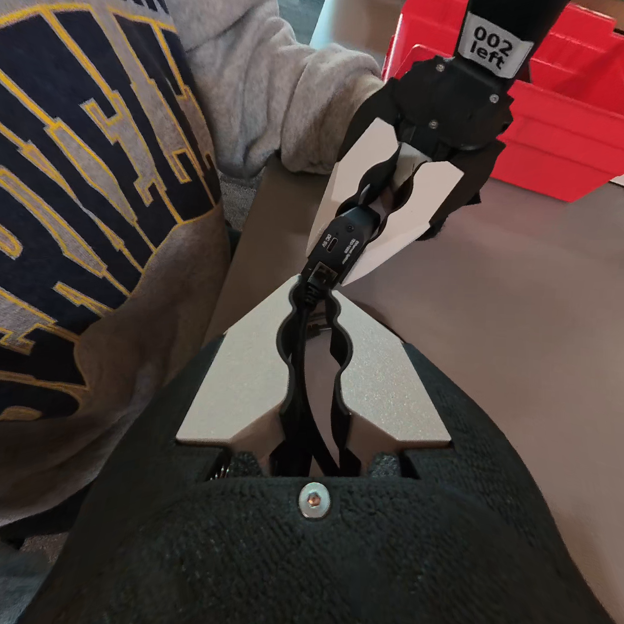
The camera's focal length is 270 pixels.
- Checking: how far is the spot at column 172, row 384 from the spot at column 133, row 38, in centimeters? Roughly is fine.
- Looks like 23 centimeters.
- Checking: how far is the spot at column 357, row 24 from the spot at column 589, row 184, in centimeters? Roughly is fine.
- Looks like 42 centimeters.
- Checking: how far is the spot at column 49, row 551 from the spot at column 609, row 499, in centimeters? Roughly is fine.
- Looks like 105 centimeters.
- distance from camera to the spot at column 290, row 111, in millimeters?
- Roughly 261 millimeters.
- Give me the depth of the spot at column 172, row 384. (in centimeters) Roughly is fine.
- 8 centimeters from the camera.
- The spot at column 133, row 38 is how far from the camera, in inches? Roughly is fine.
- I'd say 7 inches.
